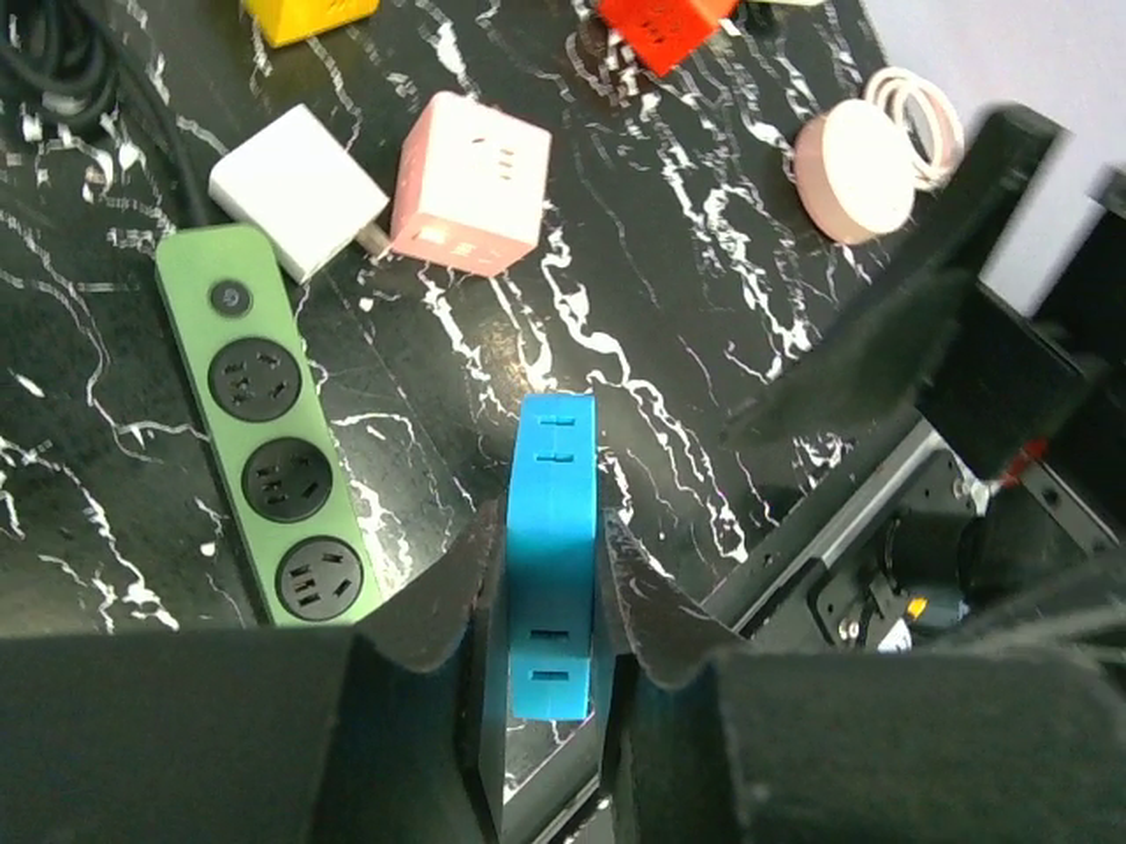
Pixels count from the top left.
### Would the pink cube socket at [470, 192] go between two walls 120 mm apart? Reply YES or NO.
YES

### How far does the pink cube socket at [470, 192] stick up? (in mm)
Its top is 60 mm up.

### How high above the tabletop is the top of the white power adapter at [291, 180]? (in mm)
It reaches 31 mm.

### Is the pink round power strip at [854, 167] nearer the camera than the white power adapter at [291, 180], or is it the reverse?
Should be the white power adapter.

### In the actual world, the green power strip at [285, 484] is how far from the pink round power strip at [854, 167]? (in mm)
Just about 443 mm.

